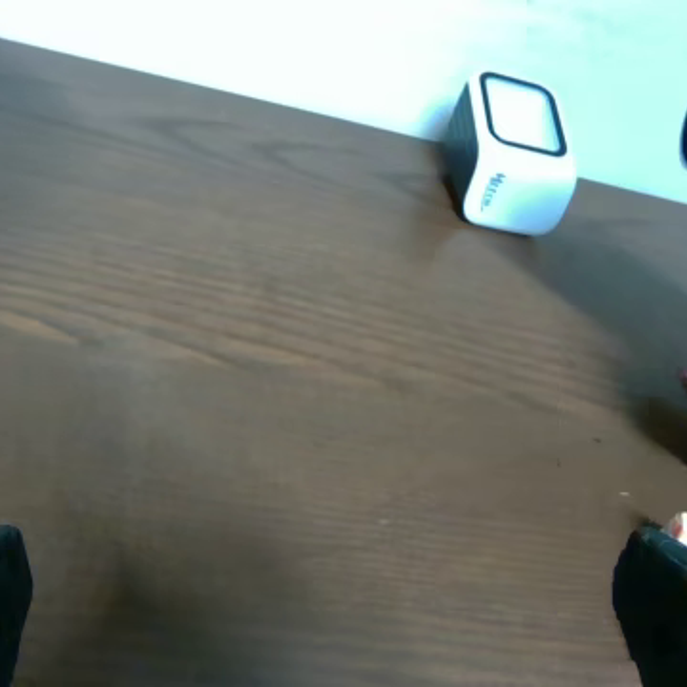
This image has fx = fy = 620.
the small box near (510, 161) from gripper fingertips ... 17 inches
